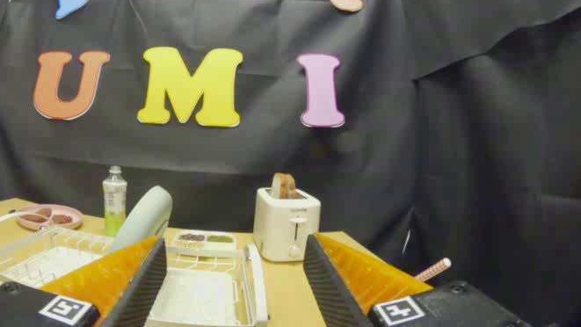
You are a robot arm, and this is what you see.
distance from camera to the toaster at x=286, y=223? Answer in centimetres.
58.7 centimetres.
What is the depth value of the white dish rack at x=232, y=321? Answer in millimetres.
315 millimetres.
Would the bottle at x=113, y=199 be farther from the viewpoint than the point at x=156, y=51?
No.
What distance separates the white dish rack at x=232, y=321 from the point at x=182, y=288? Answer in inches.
4.8 inches.
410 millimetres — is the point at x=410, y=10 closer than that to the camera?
No.
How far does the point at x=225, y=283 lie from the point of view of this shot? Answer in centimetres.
42.9 centimetres.
